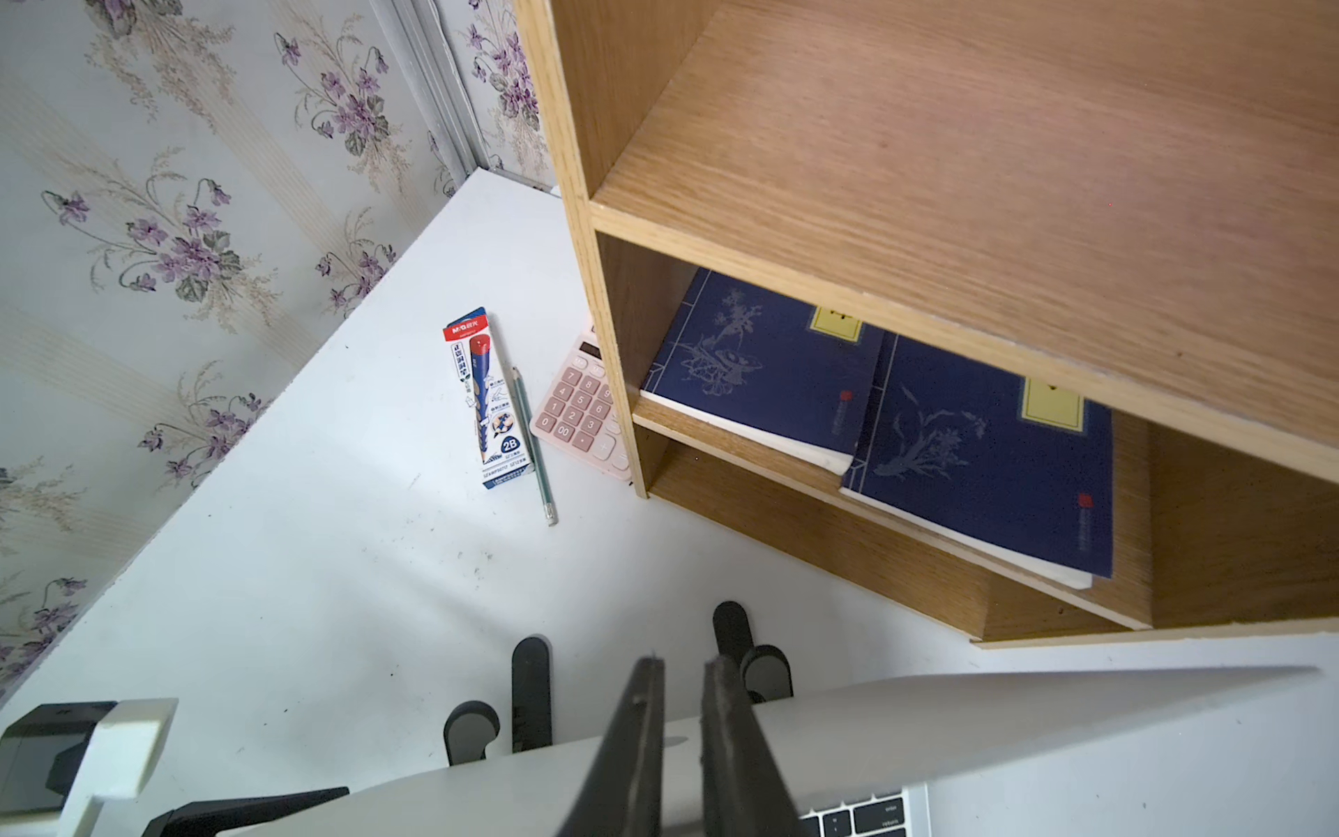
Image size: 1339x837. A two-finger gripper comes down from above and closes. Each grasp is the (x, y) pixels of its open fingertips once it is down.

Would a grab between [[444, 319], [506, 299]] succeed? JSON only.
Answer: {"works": false, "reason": "misses"}

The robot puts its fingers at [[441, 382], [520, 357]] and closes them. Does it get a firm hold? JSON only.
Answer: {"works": true}

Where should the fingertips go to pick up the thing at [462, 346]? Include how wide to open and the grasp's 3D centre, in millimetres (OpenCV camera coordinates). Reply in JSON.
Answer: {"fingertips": [[460, 403], [518, 379]], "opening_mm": 64, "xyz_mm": [-195, -24, 497]}

